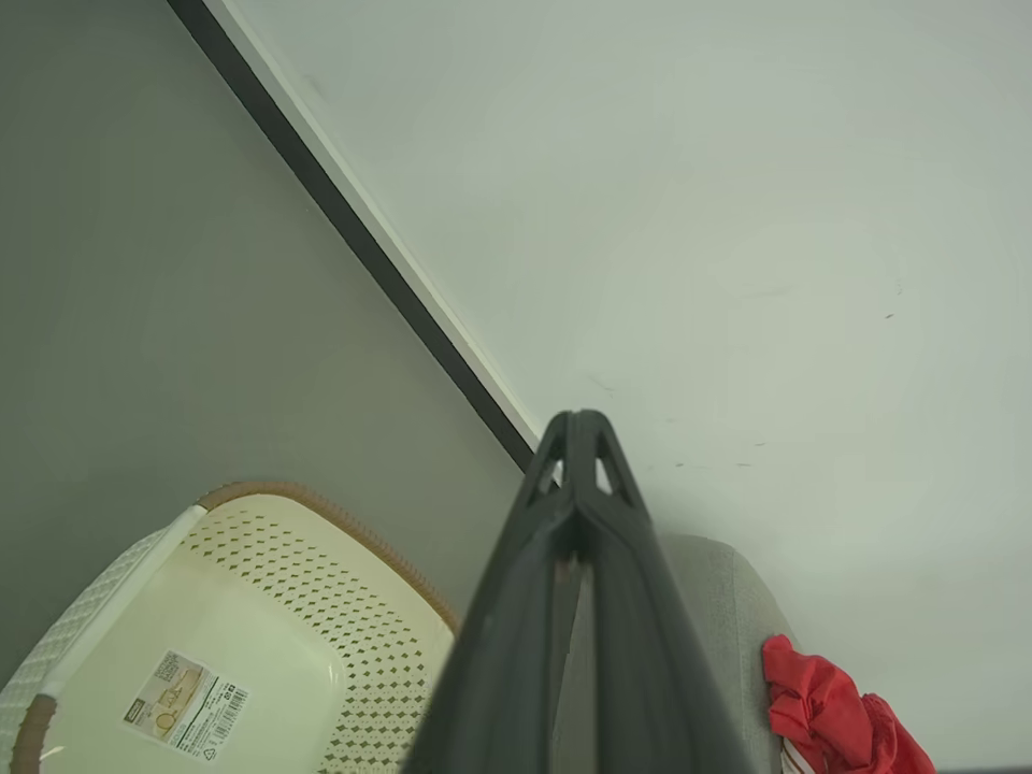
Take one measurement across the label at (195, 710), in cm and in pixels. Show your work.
Real size ~ 8.1 cm
Edge pixels: (144, 683), (230, 729)
Size in the image = sqrt((230 - 144)**2 + (729 - 683)**2) = 98 px
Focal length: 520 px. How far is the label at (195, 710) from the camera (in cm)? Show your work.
Depth = focal length * real size / size in the image = 520 * 8.1 / 98 = 43.0 cm
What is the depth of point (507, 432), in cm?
82.8
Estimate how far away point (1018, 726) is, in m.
1.152
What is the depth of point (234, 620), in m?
0.459
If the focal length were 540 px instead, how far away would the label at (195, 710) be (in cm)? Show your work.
Depth = focal length * real size / size in the image = 540 * 8.1 / 98 = 44.6 cm
